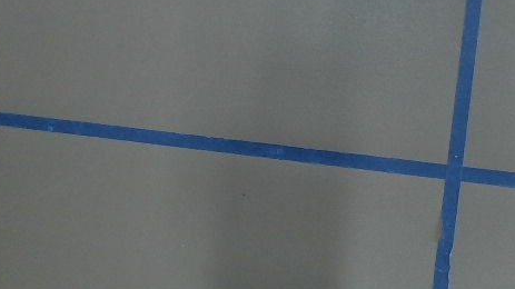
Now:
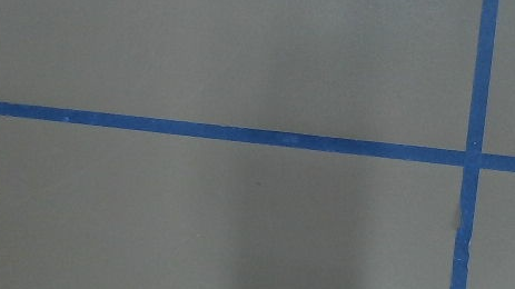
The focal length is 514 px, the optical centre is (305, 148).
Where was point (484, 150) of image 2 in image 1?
[465, 163]
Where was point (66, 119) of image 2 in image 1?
[49, 128]
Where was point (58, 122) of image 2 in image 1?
[41, 131]
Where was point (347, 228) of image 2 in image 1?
[331, 239]
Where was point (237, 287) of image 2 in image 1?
out of view
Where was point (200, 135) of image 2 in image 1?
[185, 145]
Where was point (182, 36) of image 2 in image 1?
[169, 47]
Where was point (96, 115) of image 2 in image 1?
[80, 124]
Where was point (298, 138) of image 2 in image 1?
[283, 150]
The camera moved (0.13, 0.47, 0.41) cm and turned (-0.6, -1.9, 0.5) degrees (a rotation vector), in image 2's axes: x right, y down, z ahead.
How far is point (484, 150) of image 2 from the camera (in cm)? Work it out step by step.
In image 1: (465, 163)
Lens distortion: small
Without the rotation = (465, 163) rotated by (0.6, 1.9, -0.5) degrees = (484, 156)
Disparity in y = 156 − 150 = 6 px, too small to triangulate
Depth by eye ≈ 33.6 cm
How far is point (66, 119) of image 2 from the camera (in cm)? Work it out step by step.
In image 1: (49, 128)
Lens distortion: small
Without the rotation = (49, 128) rotated by (0.6, 1.9, -0.5) degrees = (70, 125)
Disparity in y = 125 − 119 = 6 px, too small to triangulate
Depth by eye ≈ 37.9 cm
